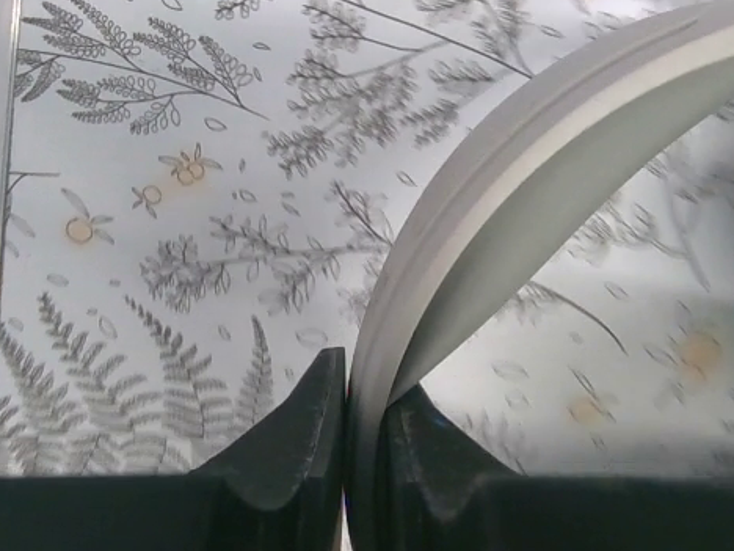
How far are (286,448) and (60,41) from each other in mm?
161

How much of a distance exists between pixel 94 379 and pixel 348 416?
0.445ft

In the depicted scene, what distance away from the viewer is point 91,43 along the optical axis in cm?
18.7

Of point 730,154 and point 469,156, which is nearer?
point 469,156

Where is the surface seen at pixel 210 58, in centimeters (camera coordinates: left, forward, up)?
(4.7, 18.7, 6.5)

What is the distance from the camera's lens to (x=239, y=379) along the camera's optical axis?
210mm

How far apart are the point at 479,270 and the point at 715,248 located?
12.2 centimetres

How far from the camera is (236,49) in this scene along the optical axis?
18.6cm

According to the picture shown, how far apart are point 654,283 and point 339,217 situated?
0.104 m

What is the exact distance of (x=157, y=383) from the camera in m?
0.212

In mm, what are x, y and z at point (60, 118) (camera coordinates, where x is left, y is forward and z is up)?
(96, 193, 49)

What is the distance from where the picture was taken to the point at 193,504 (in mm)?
36

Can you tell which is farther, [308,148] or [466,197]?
[308,148]

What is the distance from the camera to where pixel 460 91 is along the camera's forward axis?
0.186 metres

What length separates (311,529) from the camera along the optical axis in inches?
2.65

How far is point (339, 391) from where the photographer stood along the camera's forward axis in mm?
116

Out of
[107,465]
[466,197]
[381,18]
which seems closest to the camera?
[466,197]

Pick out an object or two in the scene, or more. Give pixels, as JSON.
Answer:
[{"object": "thin band", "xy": [541, 176]}]
